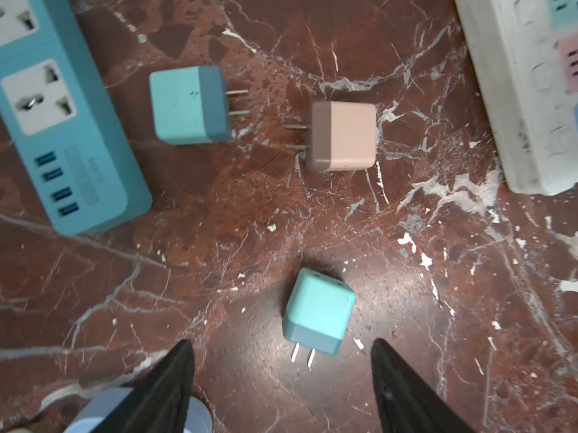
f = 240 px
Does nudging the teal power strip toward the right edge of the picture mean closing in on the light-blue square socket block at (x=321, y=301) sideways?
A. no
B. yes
B
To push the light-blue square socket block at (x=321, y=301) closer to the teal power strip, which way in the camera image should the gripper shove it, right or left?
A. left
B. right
A
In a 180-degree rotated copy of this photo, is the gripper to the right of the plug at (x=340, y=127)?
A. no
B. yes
B
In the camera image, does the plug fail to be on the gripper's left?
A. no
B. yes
B
